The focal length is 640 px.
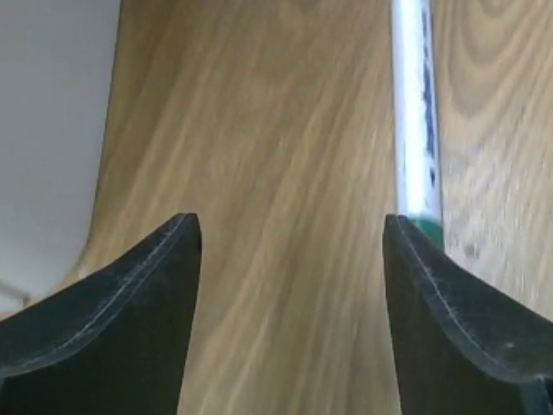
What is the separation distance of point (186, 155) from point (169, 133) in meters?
0.012

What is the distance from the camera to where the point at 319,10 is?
9.05 inches

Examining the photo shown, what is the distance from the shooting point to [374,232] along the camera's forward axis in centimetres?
18.9

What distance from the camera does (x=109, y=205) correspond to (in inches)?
8.80

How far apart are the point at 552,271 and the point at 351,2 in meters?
0.118

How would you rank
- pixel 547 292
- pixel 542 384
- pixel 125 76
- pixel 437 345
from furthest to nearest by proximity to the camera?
1. pixel 125 76
2. pixel 547 292
3. pixel 437 345
4. pixel 542 384

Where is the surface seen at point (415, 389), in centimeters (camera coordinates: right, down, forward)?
(2.3, 2.9, 10.5)

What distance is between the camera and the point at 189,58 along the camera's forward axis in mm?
239

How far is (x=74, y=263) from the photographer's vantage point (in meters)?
0.218

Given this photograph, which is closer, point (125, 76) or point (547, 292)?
point (547, 292)

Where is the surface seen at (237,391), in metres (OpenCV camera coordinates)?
(-0.011, 0.050, 0.183)

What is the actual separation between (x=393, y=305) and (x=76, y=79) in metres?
0.144

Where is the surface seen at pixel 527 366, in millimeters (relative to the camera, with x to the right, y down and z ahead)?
(26, 16, 66)

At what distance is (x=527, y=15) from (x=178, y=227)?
0.457 ft

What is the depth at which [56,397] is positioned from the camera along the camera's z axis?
0.071 metres

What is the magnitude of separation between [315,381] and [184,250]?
2.65 inches

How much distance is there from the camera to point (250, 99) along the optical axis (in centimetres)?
22.3

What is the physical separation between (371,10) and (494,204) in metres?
0.086

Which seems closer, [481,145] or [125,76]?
[481,145]

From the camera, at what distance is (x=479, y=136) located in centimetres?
19.0

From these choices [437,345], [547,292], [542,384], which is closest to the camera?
[542,384]

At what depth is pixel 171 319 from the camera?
12.0 centimetres

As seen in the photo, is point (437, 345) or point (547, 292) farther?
point (547, 292)
